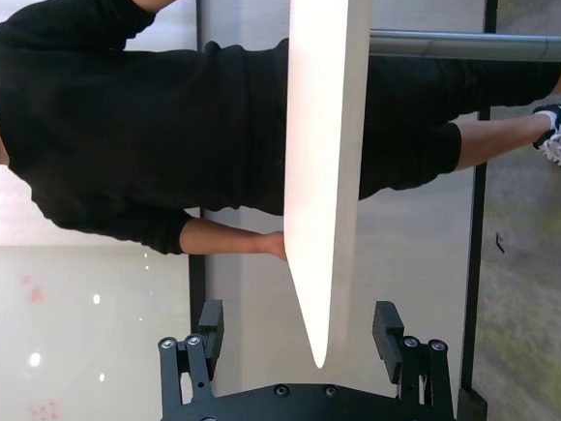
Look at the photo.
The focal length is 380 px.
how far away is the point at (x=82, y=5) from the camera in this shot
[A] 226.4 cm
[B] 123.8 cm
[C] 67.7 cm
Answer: [C]
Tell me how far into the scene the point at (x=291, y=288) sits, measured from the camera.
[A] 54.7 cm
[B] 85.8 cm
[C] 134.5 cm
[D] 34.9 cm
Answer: [C]
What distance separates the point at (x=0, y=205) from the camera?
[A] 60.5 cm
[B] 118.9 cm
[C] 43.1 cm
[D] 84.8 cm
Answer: [B]
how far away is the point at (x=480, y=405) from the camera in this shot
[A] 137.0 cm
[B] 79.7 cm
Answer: [A]
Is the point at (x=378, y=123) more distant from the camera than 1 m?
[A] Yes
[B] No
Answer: [B]
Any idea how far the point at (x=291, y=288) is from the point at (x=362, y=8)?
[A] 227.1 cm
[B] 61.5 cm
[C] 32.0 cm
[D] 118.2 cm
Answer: [D]
